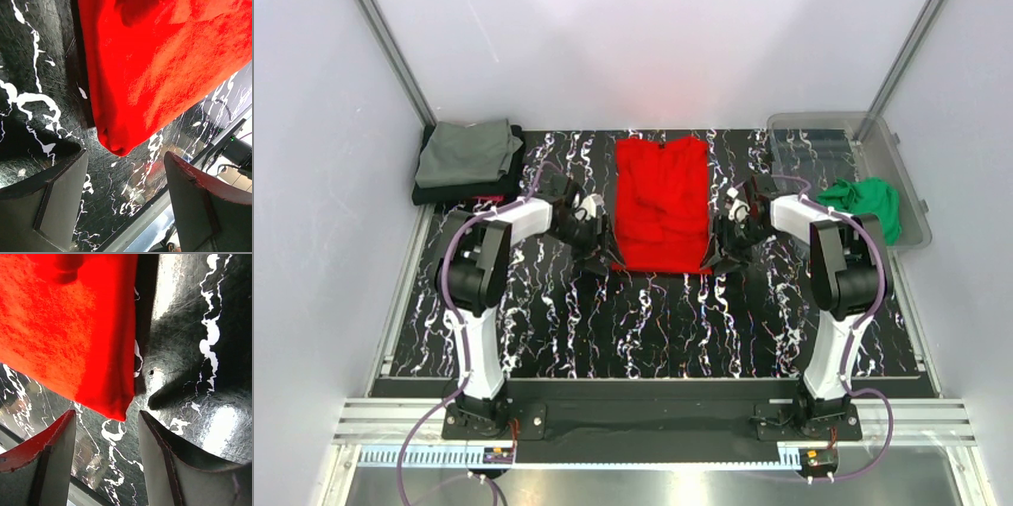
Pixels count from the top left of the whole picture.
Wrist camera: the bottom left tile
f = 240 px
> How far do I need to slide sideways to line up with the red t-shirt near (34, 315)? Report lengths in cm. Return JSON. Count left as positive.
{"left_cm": 4.0}
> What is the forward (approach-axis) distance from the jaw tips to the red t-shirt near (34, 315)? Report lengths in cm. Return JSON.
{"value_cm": 3.5}
